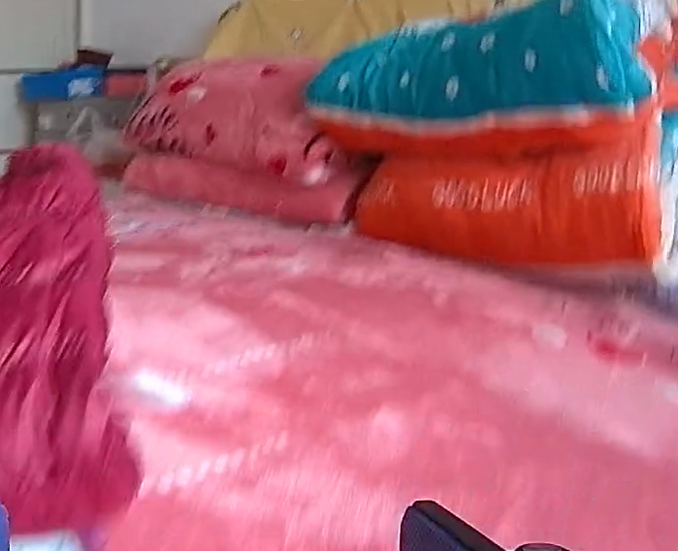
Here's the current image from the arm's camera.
Prompt: In this image, is the spot at (400, 411) over 40 cm away from the camera? True or false?
Response: true

Prompt: If I'm looking through this camera, how far away is the spot at (273, 141)?
Response: 138.4 cm

Prompt: Estimate the true distance between the spot at (460, 156) and the spot at (400, 411).
Response: 64.0 cm

Prompt: Let me know the depth of the spot at (392, 363).
Response: 72.2 cm

